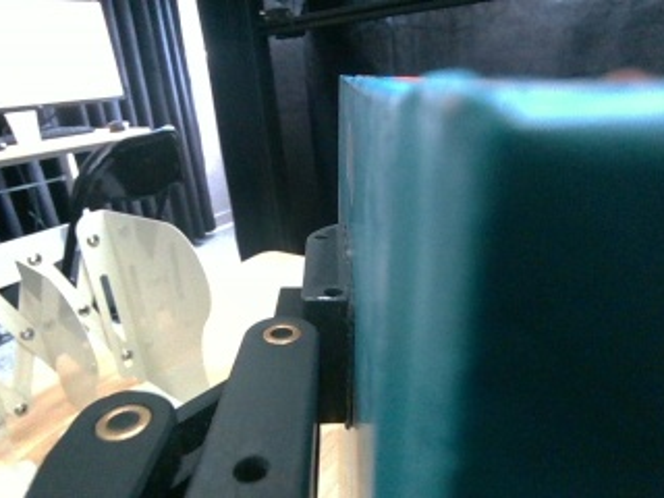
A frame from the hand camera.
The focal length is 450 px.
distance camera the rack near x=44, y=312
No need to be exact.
About 32cm
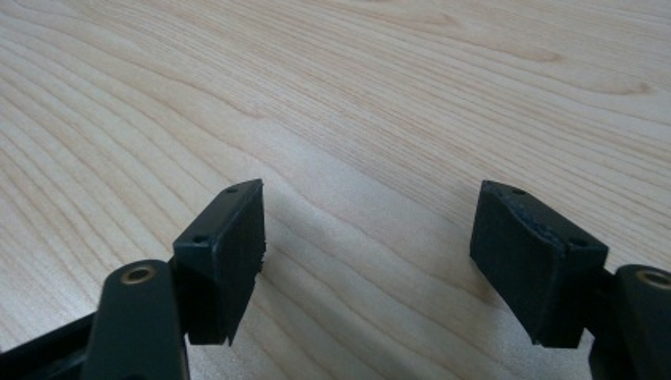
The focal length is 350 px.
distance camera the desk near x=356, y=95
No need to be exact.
About 14cm
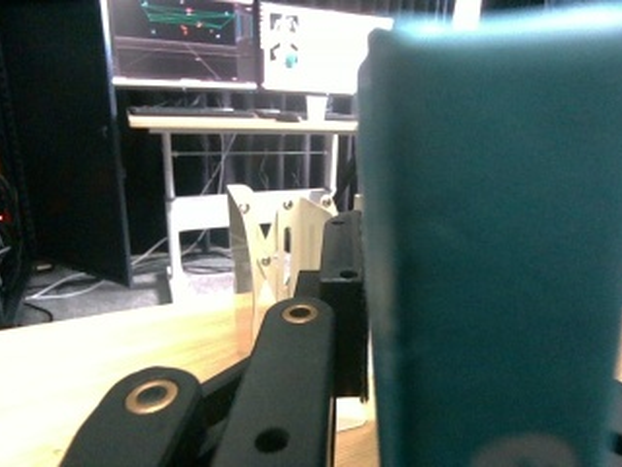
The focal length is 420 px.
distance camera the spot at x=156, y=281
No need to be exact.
About 197cm
